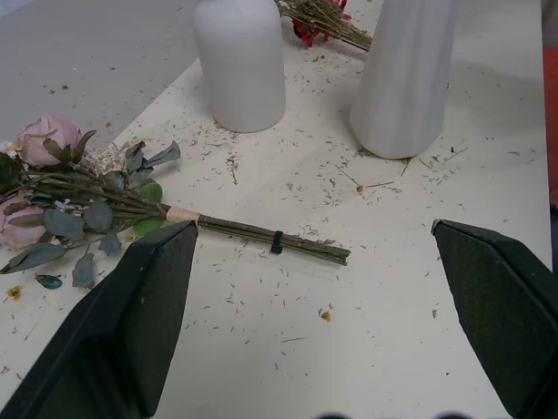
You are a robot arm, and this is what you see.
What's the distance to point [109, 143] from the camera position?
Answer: Somewhere near 36.1 cm.
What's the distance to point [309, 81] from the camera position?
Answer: Somewhere near 39.5 cm.
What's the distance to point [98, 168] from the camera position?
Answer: Somewhere near 30.9 cm.
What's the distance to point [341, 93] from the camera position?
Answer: Somewhere near 37.9 cm.
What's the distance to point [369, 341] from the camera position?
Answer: Somewhere near 22.5 cm.
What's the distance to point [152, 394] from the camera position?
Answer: Somewhere near 7.1 cm.
